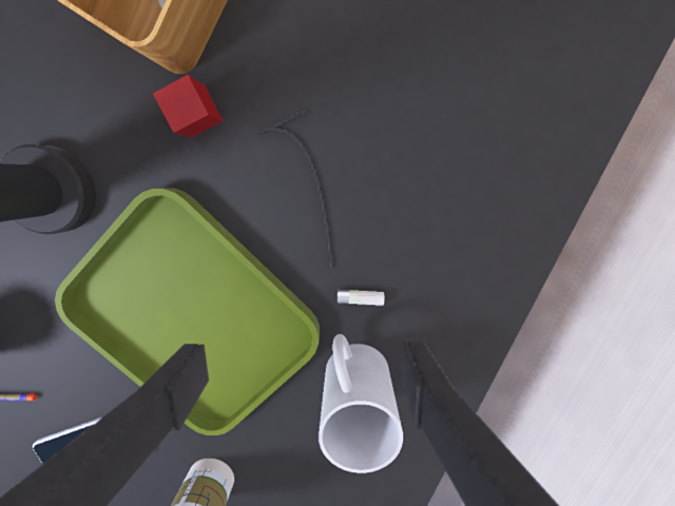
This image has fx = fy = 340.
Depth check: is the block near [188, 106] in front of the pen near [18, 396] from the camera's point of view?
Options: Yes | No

Yes

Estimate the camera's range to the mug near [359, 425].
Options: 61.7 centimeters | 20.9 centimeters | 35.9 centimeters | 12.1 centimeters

35.9 centimeters

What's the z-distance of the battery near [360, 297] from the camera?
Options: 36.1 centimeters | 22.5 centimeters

36.1 centimeters

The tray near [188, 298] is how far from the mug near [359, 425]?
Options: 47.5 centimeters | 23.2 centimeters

23.2 centimeters

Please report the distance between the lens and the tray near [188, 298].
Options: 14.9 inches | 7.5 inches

14.9 inches

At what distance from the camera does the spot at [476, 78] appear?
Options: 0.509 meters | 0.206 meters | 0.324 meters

0.324 meters

